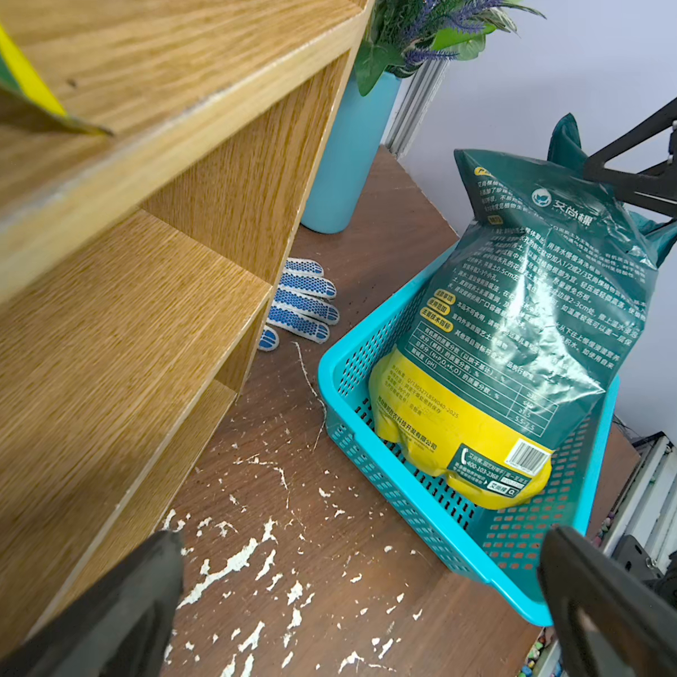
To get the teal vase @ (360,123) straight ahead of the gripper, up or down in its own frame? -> Up
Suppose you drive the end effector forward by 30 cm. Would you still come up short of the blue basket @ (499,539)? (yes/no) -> No
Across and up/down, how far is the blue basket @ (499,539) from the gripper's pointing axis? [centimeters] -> Right: 13.7 cm, down: 23.6 cm
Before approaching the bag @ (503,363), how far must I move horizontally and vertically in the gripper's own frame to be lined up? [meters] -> Right: 0.126 m, down: 0.077 m
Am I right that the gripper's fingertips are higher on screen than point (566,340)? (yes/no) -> No
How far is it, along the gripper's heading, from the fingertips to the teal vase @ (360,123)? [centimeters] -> 43.6 cm
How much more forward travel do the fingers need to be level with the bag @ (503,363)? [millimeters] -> 213 mm
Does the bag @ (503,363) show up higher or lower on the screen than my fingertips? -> Higher
